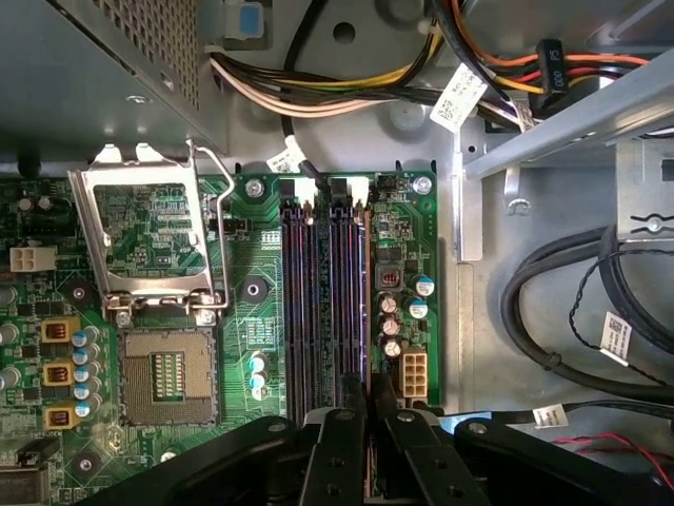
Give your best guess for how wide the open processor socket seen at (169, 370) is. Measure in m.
roughly 0.041 metres
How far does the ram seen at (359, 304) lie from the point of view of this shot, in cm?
Looks like 17.2 centimetres.
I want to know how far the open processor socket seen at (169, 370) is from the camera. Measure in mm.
Depth: 179 millimetres.
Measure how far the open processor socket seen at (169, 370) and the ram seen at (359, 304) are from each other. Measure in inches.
About 3.5 inches.
